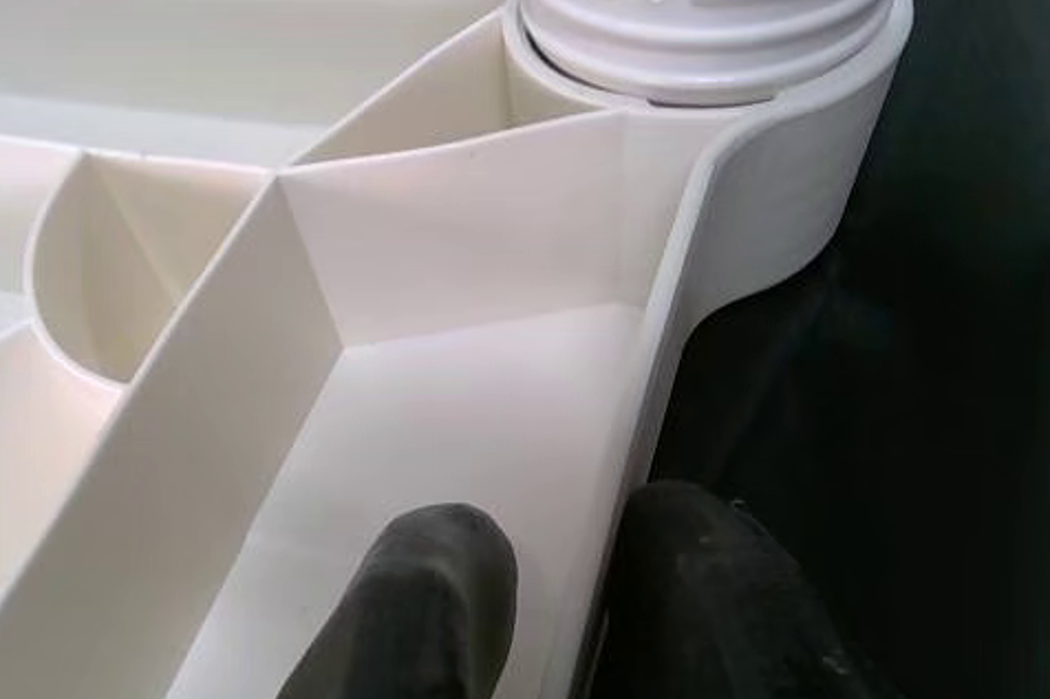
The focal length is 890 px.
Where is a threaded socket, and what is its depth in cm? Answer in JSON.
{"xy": [713, 3], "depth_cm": 10.7}
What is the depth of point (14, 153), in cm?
14.2
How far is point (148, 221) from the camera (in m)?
0.136
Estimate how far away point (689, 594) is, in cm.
7.3
